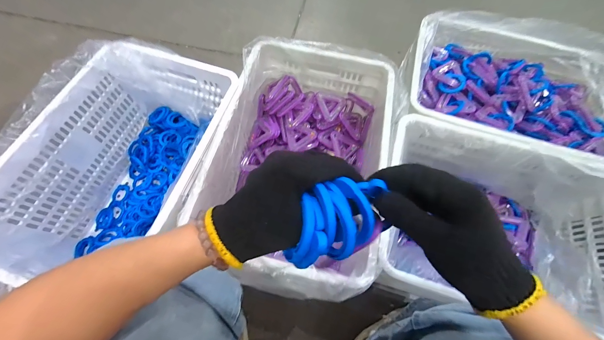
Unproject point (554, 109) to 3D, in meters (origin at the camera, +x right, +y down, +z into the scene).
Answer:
(0.643, -0.154, 0.657)

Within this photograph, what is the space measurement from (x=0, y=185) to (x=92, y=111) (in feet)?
0.796

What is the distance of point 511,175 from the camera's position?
25.60 inches

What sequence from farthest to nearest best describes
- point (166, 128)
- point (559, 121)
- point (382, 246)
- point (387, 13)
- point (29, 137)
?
point (387, 13), point (166, 128), point (559, 121), point (29, 137), point (382, 246)

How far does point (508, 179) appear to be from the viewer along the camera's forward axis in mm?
663

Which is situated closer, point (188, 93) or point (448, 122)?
point (448, 122)

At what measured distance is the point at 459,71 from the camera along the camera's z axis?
2.303 feet

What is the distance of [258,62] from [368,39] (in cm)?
115.6

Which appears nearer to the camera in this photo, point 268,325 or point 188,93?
point 268,325

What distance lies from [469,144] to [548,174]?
0.214 m

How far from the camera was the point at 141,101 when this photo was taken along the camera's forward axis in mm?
794

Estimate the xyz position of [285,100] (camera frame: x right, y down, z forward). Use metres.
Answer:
(-0.048, -0.199, 0.744)

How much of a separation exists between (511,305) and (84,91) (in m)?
0.854

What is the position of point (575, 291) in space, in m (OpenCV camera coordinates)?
(0.640, 0.284, 0.605)

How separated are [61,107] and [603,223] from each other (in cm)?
125.6

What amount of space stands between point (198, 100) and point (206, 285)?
0.565 meters

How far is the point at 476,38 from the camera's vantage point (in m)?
0.750

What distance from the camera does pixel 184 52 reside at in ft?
3.575

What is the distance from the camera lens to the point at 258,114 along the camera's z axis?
0.775 m

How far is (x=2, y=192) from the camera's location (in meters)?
0.510

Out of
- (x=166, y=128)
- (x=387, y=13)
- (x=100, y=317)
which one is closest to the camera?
(x=100, y=317)

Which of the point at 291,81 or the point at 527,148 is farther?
the point at 291,81

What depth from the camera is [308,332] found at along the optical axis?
68.1 cm
